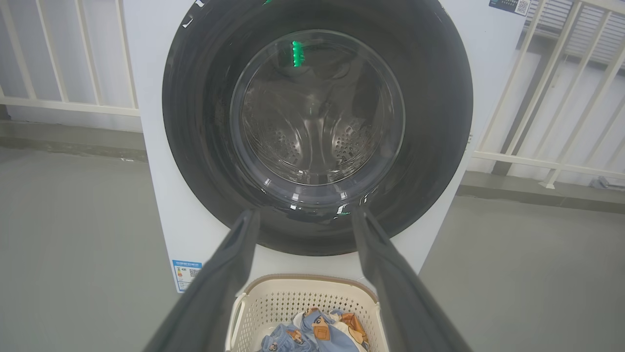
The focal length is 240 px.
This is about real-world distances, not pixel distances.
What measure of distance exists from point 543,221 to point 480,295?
2.748 ft

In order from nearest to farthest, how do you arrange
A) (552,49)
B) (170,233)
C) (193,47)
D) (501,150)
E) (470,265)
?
(193,47) → (170,233) → (470,265) → (552,49) → (501,150)

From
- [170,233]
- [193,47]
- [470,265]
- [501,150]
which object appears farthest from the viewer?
[501,150]

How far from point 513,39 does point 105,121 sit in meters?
1.808

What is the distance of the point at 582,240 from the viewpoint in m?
1.091

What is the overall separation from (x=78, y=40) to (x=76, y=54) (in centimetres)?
6.6

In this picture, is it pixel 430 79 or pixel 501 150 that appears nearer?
pixel 430 79

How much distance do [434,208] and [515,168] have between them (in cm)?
150.7

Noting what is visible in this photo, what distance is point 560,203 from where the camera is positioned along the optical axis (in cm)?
134.5

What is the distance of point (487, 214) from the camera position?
3.972ft

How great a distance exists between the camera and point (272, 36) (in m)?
0.342

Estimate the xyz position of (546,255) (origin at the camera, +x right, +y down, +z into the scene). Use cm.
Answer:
(95.4, 27.6, 95.9)

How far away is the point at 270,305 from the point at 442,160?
47.5 centimetres

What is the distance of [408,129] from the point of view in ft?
1.315

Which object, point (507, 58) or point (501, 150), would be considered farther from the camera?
point (501, 150)

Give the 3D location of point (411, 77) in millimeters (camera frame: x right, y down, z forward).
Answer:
(145, -167, 356)

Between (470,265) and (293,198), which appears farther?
(470,265)

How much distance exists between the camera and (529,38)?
1.089 m

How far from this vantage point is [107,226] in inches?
31.61

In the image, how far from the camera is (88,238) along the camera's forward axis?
74.1cm

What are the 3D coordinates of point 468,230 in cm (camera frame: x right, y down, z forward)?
(68.3, 18.5, 105.6)

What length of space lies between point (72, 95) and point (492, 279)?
80.77 inches

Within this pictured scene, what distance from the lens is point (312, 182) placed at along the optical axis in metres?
0.510
